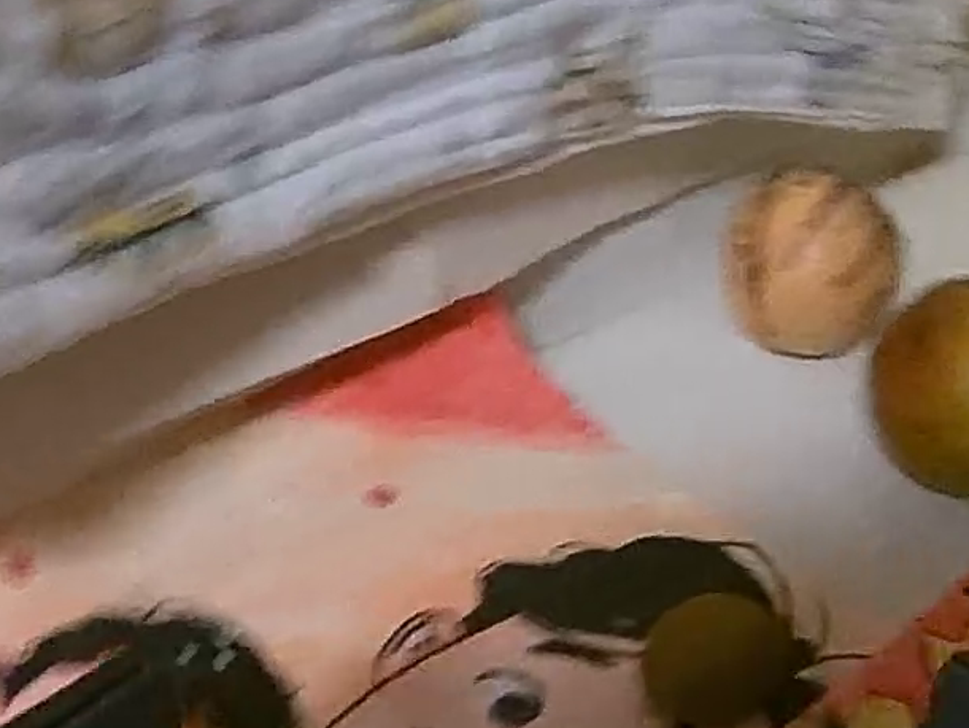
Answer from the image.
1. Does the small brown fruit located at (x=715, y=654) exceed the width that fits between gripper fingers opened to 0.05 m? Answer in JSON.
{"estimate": false}
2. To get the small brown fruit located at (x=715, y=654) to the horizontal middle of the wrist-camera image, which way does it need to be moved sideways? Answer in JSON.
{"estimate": "left"}
